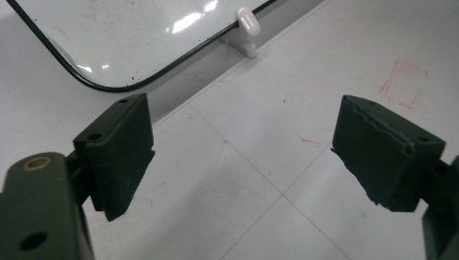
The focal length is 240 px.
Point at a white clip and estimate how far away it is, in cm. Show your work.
Pixel: (239, 37)
Edges: (239, 49), (254, 17)
Apparent size = √((254 − 239)² + (49 − 17)²) = 35 px
Real size ≈ 2.9 cm
Depth = focal length × real size / apparent size = 240 × 2.9 / 35 = 19.9 cm
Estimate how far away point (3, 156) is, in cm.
15.8
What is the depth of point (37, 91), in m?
0.186
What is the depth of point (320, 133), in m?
0.163
